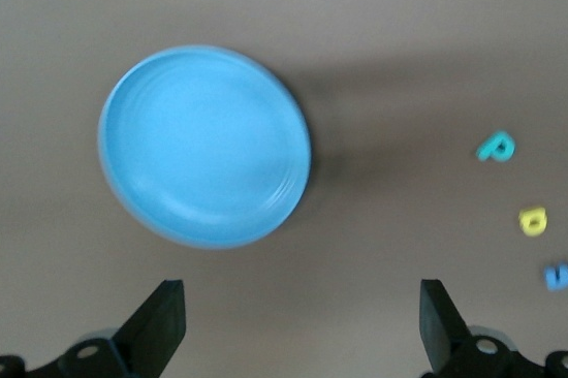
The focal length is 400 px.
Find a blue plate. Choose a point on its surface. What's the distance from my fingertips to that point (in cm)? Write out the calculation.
Where the fingertips would meet: at (303, 289), depth ≈ 16.4 cm
Blue plate: at (204, 151), depth ≈ 39.4 cm
Ahead = object depth − fingertip depth = 39.4 − 16.4 = 23.0 cm
Right of the fingertips ≈ -11.1 cm
Down from the fingertips ≈ -4.9 cm
Straight-line distance = √(ahead² + right² + down²) = √(23.0² + (-11.1)² + (-4.9)²) = 26.0 cm
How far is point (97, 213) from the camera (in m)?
0.424
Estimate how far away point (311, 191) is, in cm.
41.1
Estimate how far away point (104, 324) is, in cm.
46.8
